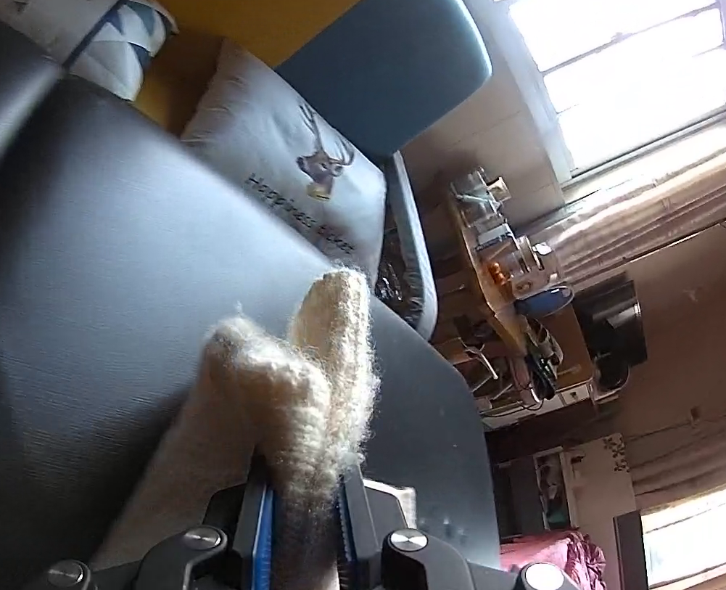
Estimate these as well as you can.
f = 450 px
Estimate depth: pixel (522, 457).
116.3 in.
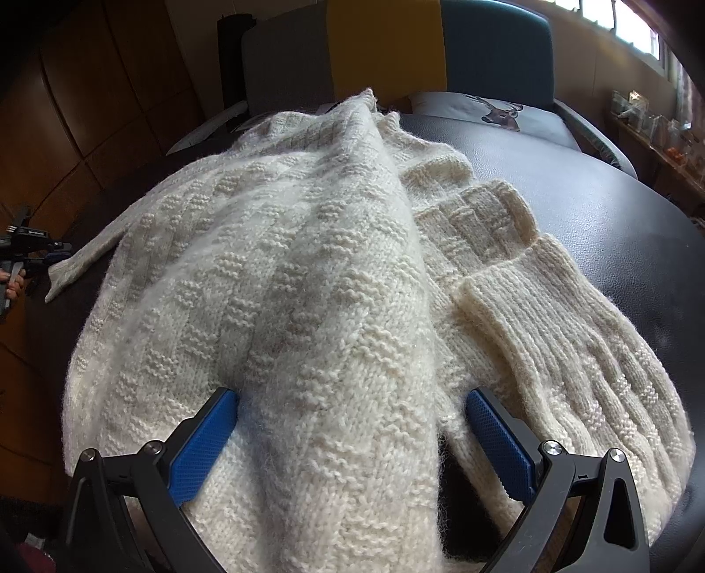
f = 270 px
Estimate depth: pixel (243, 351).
4.3 in.
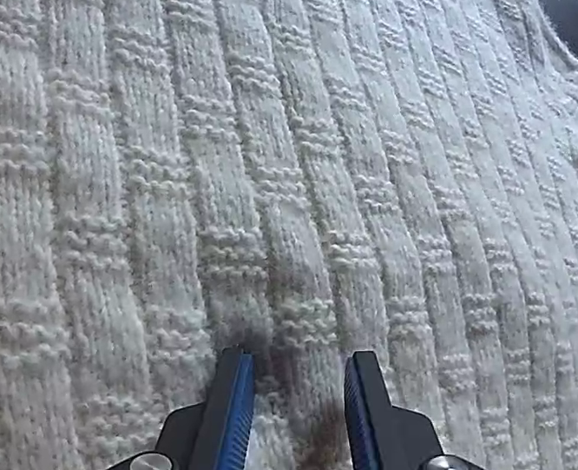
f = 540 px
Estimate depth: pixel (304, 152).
6.2 in.
